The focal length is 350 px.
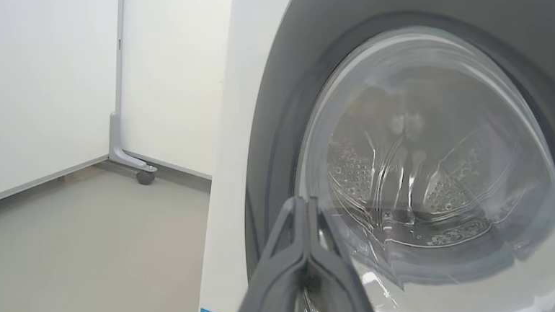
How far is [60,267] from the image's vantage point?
84.7 centimetres

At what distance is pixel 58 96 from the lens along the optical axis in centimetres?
103.4

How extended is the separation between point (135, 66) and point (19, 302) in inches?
29.97

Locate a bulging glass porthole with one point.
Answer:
(440, 223)

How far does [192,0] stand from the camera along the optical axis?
1085 mm

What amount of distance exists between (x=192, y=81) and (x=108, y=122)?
0.333 metres

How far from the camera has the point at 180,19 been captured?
1.114m

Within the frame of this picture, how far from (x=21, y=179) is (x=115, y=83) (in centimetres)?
40.5

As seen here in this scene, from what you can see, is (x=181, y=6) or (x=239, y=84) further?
(x=181, y=6)

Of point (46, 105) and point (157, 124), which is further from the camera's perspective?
point (157, 124)

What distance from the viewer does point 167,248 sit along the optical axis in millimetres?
964

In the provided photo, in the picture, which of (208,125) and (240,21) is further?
(208,125)

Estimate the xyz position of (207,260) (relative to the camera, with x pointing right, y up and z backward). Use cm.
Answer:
(-10.9, -16.6, -56.9)

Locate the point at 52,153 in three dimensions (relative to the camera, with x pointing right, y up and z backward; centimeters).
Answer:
(-65.3, 0.8, -106.8)

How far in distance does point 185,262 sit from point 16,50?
663mm

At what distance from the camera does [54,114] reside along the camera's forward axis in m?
1.037

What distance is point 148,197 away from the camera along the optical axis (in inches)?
47.74

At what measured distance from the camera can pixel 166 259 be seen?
0.924 meters
